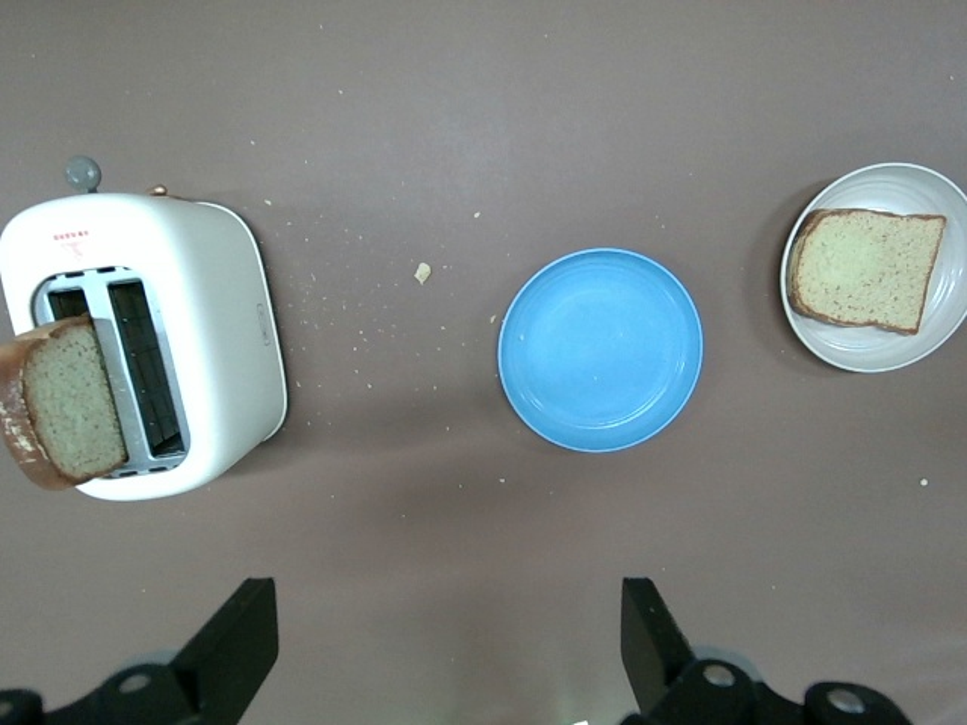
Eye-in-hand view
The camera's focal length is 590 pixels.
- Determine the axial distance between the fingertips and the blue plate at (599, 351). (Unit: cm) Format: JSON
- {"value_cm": 42.0}
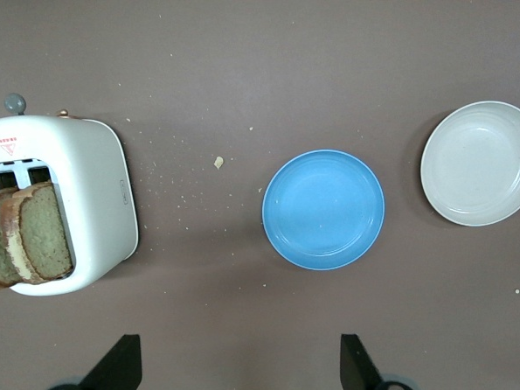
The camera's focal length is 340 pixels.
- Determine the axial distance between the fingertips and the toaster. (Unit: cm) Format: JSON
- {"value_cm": 24.2}
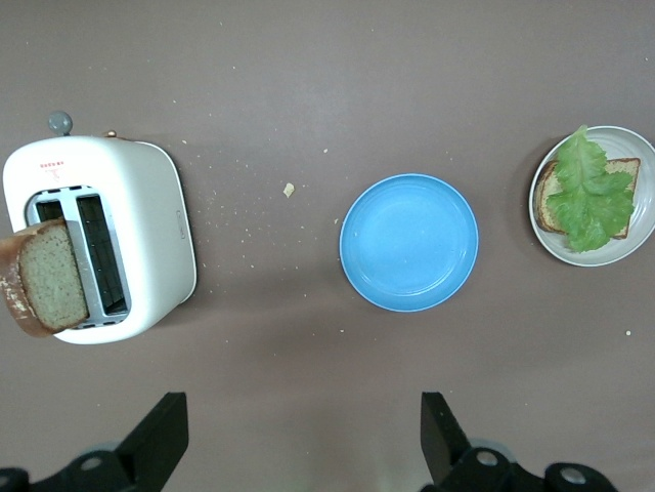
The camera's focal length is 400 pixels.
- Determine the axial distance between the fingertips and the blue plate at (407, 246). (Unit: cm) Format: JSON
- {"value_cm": 42.0}
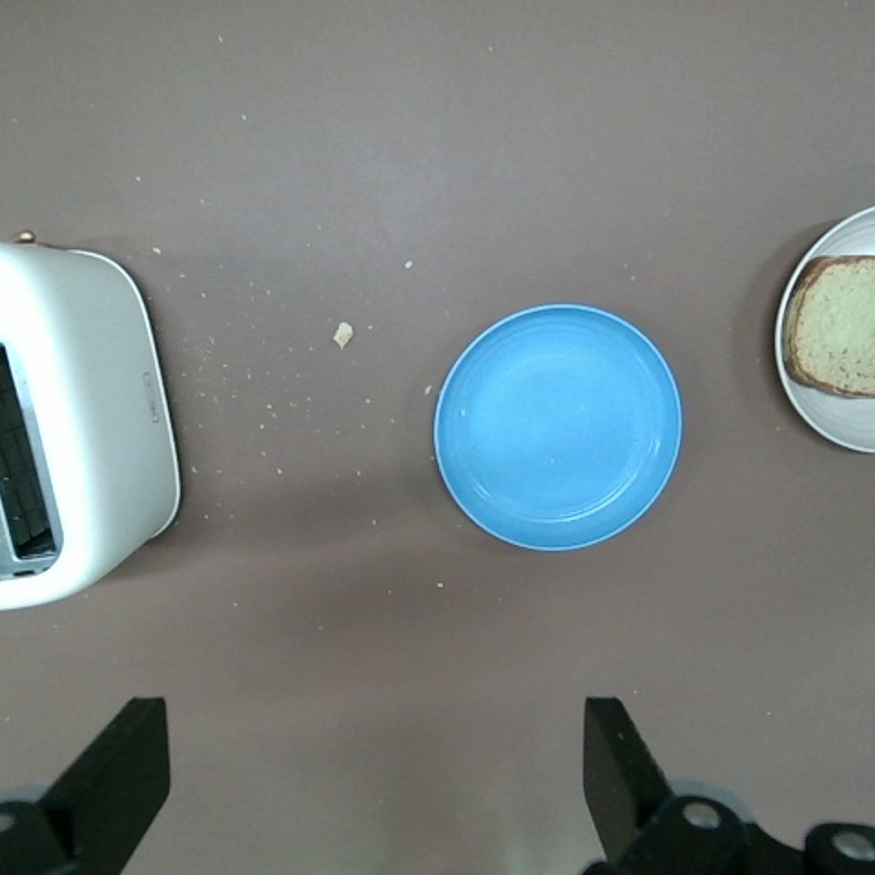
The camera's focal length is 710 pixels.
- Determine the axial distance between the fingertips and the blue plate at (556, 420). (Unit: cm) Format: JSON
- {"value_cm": 41.9}
